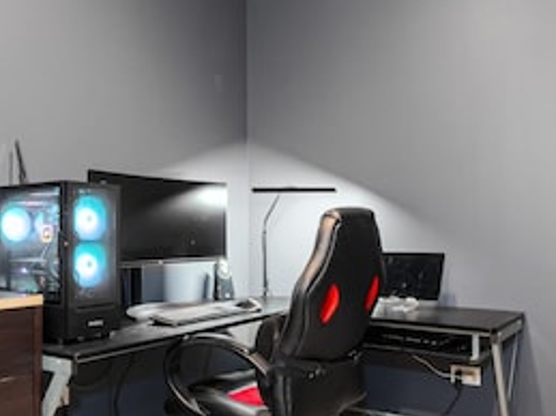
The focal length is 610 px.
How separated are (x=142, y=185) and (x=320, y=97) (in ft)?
4.06

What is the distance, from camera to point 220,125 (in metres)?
3.40

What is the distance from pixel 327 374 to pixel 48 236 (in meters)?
1.03

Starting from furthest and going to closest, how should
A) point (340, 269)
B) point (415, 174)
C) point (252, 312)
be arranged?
1. point (415, 174)
2. point (252, 312)
3. point (340, 269)

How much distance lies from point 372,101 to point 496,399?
5.01 feet

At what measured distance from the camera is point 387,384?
10.1ft

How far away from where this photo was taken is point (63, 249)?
182 cm

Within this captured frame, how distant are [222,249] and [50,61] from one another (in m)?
1.14

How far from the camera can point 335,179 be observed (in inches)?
129

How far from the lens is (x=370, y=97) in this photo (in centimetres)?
321

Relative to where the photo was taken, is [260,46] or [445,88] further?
[260,46]

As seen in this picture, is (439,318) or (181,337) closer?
(181,337)

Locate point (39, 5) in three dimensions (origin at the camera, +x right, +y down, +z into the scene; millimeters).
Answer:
(-964, -814, 2400)

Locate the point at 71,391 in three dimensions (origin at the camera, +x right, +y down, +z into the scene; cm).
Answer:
(-85, 75, 242)

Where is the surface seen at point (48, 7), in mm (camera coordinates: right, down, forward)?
(-942, -816, 2436)

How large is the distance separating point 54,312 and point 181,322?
0.53 meters

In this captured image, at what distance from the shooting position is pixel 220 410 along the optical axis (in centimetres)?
208

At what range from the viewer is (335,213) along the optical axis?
2010 mm

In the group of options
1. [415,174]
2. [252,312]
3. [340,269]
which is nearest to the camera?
[340,269]

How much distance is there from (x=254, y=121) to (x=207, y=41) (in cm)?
53

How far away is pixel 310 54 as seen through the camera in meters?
3.40

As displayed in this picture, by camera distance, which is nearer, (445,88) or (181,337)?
(181,337)

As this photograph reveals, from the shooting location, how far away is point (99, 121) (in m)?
2.65
